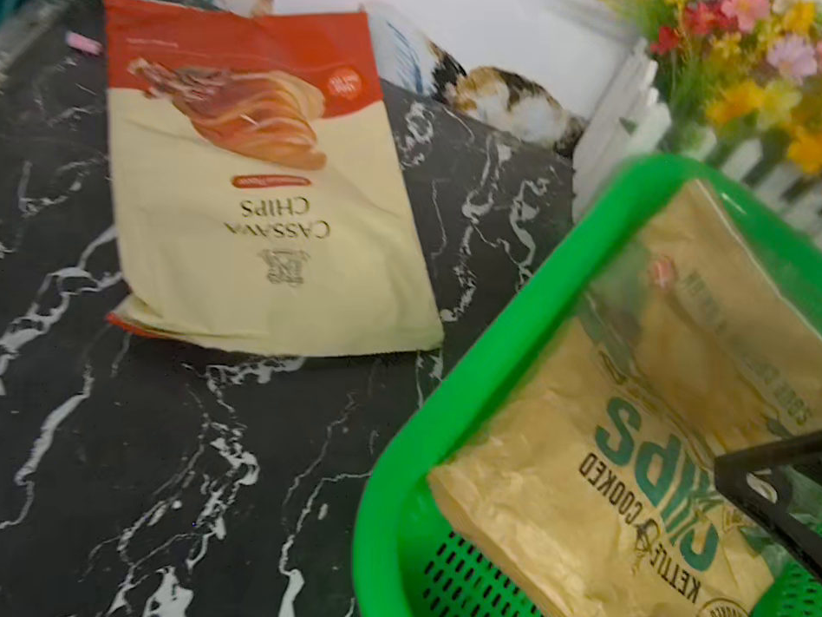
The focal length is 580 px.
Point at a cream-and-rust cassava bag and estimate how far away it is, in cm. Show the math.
Position in the image: (265, 205)
Endpoints: (111, 183), (401, 173)
Size in pixels = √((401 - 111)² + (183 - 173)²) = 290 px
Real size ≈ 19.1 cm
Depth = focal length · real size / size in pixels = 580 · 19.1 / 290 = 38.2 cm
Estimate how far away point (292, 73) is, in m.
0.457
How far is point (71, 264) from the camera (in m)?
0.347
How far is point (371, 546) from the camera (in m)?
0.228
